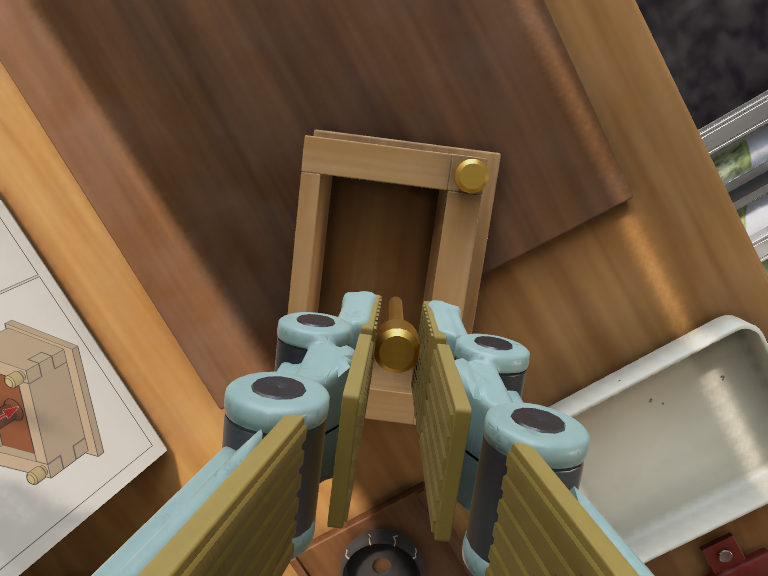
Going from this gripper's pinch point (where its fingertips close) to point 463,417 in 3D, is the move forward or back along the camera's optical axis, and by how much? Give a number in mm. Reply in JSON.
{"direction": "back", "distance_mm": 70}

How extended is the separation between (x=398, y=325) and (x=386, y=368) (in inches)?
0.60

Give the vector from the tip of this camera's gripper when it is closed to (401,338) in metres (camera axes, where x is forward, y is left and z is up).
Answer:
(0.007, -0.002, 0.007)

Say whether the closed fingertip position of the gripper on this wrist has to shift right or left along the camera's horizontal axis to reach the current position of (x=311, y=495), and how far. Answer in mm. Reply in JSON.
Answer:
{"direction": "left", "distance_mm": 19}

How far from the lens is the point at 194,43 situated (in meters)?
0.36

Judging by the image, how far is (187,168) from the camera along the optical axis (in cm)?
37.8

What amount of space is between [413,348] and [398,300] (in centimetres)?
6.3

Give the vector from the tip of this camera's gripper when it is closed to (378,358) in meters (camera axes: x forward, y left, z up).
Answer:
(0.010, 0.006, 0.000)

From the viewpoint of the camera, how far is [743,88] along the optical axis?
1.11 metres

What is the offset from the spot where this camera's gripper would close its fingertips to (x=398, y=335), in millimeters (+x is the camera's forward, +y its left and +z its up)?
(7, -1, 8)

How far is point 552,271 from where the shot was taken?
1.300ft

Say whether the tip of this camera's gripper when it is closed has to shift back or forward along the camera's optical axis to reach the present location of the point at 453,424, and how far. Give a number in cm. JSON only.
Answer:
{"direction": "back", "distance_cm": 7.0}

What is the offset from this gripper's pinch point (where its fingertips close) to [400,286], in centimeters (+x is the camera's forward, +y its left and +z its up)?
(18.2, -0.6, 2.5)

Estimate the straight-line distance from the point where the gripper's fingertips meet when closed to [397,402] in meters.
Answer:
0.14

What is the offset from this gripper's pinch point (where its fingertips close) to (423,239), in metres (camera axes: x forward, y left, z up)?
(0.175, -0.020, 0.054)

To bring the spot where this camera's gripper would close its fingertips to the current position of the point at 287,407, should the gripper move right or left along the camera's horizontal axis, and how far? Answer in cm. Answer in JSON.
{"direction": "left", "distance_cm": 2.2}

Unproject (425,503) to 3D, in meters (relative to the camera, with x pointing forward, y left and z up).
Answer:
(0.418, -0.028, -0.147)

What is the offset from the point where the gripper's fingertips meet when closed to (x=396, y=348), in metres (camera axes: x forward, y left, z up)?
(0.008, 0.000, 0.004)

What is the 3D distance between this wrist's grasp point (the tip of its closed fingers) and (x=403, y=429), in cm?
23.5

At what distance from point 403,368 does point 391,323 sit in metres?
0.02
